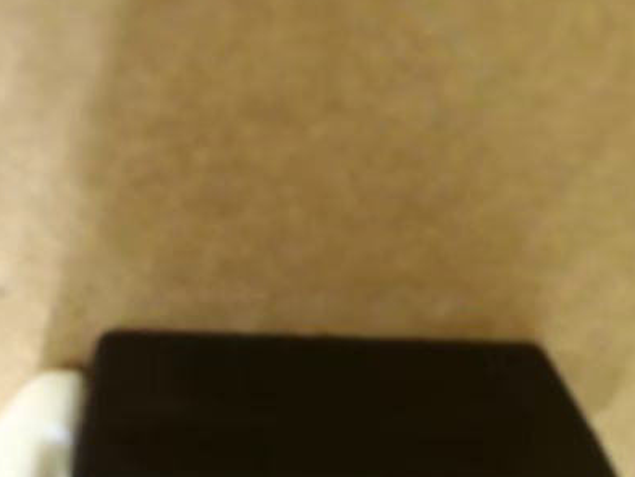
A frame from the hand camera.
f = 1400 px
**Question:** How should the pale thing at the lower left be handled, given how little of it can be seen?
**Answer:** Get a clearer view before touching it.

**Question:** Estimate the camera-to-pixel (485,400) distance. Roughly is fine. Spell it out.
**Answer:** Eleven centimetres

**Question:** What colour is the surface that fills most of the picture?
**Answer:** Tan or light brown

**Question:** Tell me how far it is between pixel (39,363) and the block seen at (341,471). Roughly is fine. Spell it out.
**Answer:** Three centimetres

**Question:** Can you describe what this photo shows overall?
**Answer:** It is a blurry close view of a plain, slightly mottled surface. A solid shape with a straight top edge and rounded corners fills much of the bottom, and part of a smaller rounded thing shows in the lower left corner.

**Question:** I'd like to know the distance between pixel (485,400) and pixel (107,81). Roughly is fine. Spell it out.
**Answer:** Four centimetres

